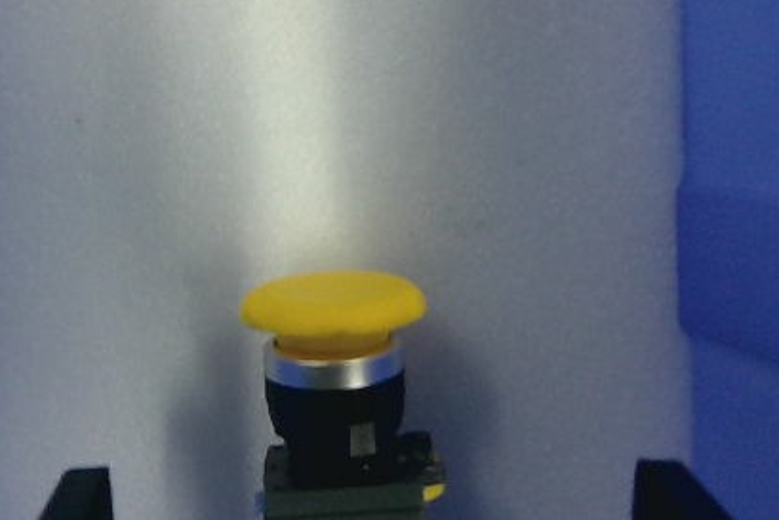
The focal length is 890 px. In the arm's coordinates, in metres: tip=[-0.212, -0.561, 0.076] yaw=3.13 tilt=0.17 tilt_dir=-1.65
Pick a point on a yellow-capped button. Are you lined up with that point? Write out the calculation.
Yellow-capped button: pixel (338, 429)
Spot straight below the gripper: (362, 467)
Error right in the image: about -0.004 m
Error up in the image: about 0.007 m
Image right, in the arm's axes = (cos(yaw), sin(yaw)) = (cos(3.13), sin(3.13)) = (-1.000, 0.012)
Image up, in the arm's axes = (-sin(yaw), cos(yaw)) = (-0.012, -1.000)
Move = error right * image right + error up * image up = -0.004 * (-1.000, 0.012) + 0.007 * (-0.012, -1.000) = (0.004, -0.007) m
Target = tip + move = (-0.212, -0.561) + (0.004, -0.007) = (-0.208, -0.568) m
Length of the move = sqrt(0.004^2 + (-0.007)^2) = 0.008 m
Lined up (within 0.02 m)? 0.008 < 0.02, so yes
